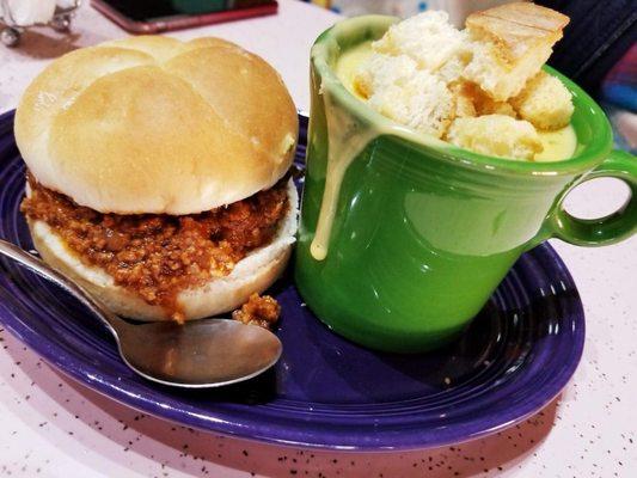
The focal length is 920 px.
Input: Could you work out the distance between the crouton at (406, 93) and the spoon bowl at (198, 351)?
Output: 10.4 cm.
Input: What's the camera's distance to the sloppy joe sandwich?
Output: 29.5 cm.
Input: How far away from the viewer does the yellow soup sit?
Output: 28.8 cm.
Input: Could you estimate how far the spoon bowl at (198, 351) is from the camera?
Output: 29.5 cm.
